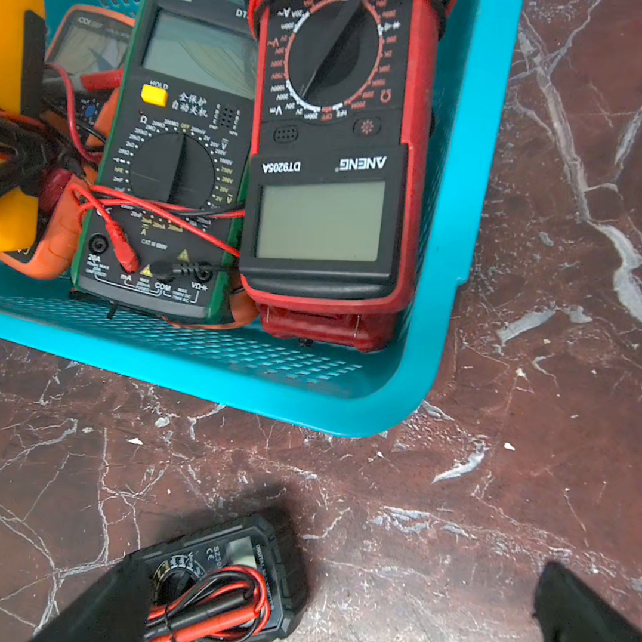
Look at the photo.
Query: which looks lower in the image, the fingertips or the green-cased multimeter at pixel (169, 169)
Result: The fingertips.
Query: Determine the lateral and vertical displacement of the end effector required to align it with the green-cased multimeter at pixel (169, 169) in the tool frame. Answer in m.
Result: 0.091 meters left and 0.074 meters up.
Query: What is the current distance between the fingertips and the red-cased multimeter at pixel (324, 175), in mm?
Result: ~154 millimeters.
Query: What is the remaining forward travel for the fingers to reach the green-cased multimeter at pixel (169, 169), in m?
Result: ~0.171 meters.
